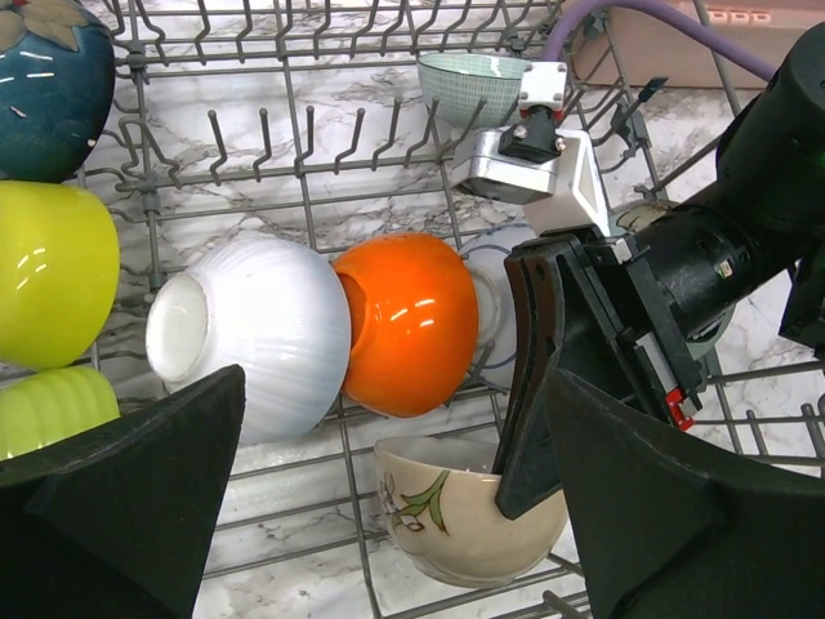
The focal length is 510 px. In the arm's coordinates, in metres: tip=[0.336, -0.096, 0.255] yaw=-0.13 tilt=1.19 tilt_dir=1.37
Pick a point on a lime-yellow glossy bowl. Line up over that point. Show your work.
Lime-yellow glossy bowl: pixel (58, 235)
Where the gripper would land: (353, 437)
Offset right in the image ≈ -0.162 m
Offset up in the image ≈ 0.093 m
Image right, in the arm's axes = (cos(yaw), sin(yaw)) = (cos(-0.13), sin(-0.13)) = (0.992, -0.130)
Image up, in the arm's axes = (-sin(yaw), cos(yaw)) = (0.130, 0.992)
Move = offset right × image right + offset up × image up = -0.162 × (0.992, -0.130) + 0.093 × (0.130, 0.992) = (-0.149, 0.113) m
New position = tip + move = (0.336, -0.096) + (-0.149, 0.113) = (0.187, 0.017) m
Distance to move = √((-0.149)² + 0.113²) = 0.187 m
Lined up already (within 0.02 m)? 0.187 ≥ 0.02, so no
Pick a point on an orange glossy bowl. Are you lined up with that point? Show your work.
Orange glossy bowl: pixel (407, 286)
Where the gripper would land: (353, 437)
Offset right in the image ≈ 0.021 m
Offset up in the image ≈ 0.071 m
Image right, in the arm's axes = (cos(yaw), sin(yaw)) = (cos(-0.13), sin(-0.13)) = (0.992, -0.130)
Image up, in the arm's axes = (-sin(yaw), cos(yaw)) = (0.130, 0.992)
Move = offset right × image right + offset up × image up = 0.021 × (0.992, -0.130) + 0.071 × (0.130, 0.992) = (0.030, 0.068) m
New position = tip + move = (0.336, -0.096) + (0.030, 0.068) = (0.366, -0.028) m
Distance to move = √(0.030² + 0.068²) = 0.074 m
Lined up (within 0.02 m)? 0.074 ≥ 0.02, so no
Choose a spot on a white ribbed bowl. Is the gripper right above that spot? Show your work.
White ribbed bowl: pixel (259, 306)
Where the gripper would land: (353, 437)
Offset right in the image ≈ -0.054 m
Offset up in the image ≈ 0.052 m
Image right, in the arm's axes = (cos(yaw), sin(yaw)) = (cos(-0.13), sin(-0.13)) = (0.992, -0.130)
Image up, in the arm's axes = (-sin(yaw), cos(yaw)) = (0.130, 0.992)
Move = offset right × image right + offset up × image up = -0.054 × (0.992, -0.130) + 0.052 × (0.130, 0.992) = (-0.047, 0.059) m
New position = tip + move = (0.336, -0.096) + (-0.047, 0.059) = (0.289, -0.037) m
Distance to move = √((-0.047)² + 0.059²) = 0.075 m
Lined up (within 0.02 m)? 0.075 ≥ 0.02, so no
